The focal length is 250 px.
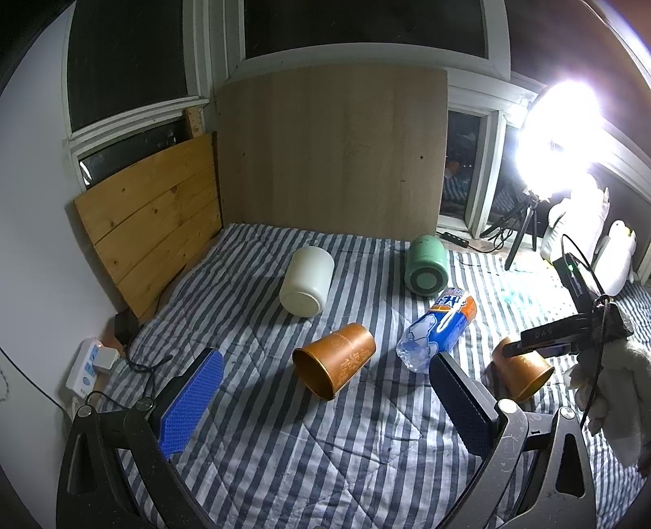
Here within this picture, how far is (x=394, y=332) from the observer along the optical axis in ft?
1.176

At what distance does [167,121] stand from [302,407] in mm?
676

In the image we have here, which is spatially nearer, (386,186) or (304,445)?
(304,445)

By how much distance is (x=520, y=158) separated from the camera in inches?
12.34

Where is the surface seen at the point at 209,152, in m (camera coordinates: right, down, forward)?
(-0.312, -0.332, 0.553)

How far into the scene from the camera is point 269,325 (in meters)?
0.377

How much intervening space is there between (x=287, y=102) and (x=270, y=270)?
0.384 metres

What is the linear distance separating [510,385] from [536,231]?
0.480 meters

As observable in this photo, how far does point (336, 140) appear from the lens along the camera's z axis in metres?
0.479

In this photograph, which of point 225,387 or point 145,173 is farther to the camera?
point 145,173

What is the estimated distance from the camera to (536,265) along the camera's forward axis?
46.8cm

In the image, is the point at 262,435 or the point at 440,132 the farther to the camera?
the point at 440,132

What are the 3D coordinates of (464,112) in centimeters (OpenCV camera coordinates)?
(32.6, -38.8, 43.0)

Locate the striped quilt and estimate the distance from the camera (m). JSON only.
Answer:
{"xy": [326, 468], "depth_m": 0.215}

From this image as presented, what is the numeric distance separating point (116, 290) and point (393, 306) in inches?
21.08

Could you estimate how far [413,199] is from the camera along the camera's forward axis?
1.615 ft

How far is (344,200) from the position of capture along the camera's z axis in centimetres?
53.6

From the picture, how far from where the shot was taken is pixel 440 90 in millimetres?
360
